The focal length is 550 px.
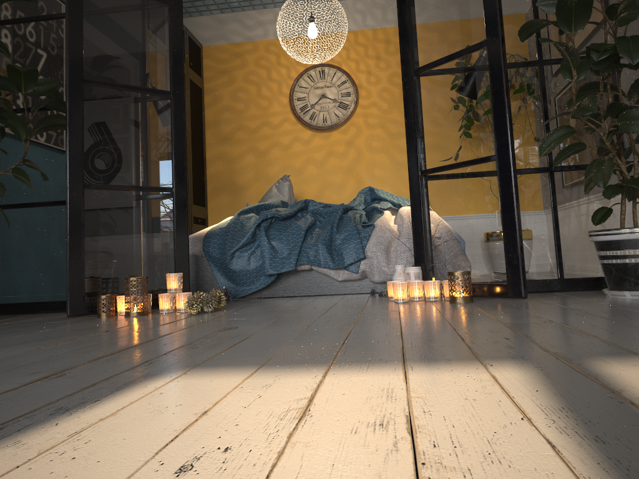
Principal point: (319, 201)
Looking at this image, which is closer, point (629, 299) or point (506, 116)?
point (629, 299)

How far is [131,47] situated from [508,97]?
6.59 feet

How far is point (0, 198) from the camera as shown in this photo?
330cm

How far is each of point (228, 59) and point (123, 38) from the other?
10.1ft

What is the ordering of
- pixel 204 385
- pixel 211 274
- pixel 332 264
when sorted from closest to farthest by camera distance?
pixel 204 385 → pixel 332 264 → pixel 211 274

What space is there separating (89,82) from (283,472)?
2718 mm

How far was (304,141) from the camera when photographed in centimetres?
582

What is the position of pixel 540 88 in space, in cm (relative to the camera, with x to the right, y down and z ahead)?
(118, -61, 294)

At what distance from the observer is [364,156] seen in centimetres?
572

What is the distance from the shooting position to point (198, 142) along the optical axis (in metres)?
5.71

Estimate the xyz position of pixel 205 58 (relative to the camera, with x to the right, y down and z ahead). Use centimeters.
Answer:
(-125, -158, 606)

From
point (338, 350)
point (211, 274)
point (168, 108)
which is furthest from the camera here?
point (211, 274)

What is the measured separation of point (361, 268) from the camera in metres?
3.33

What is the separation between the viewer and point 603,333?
4.65 ft

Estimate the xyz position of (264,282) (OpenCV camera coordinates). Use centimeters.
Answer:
(-34, 51, 346)

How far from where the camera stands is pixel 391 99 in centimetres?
575

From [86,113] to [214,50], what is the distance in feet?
11.2

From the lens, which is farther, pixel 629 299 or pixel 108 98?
pixel 108 98

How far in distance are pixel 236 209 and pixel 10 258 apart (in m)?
2.77

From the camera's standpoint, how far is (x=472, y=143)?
106 inches

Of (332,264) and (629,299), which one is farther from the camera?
(332,264)

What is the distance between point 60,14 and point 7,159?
94 cm

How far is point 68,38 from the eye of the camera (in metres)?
2.83
